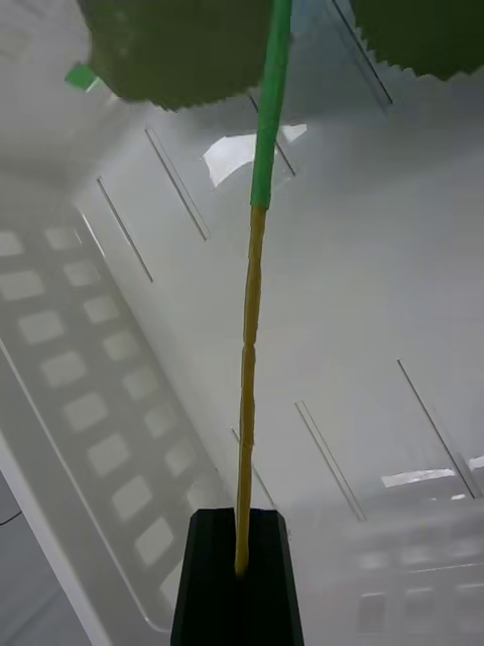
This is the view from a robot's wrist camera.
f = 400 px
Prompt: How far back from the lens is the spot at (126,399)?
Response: 9.2 in

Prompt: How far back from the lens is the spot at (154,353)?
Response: 10.2 in

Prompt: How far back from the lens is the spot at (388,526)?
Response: 8.4 in

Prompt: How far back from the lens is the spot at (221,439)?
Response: 9.9 in

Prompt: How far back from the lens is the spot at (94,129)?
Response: 9.3 in

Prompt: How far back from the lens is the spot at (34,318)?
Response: 8.5 in

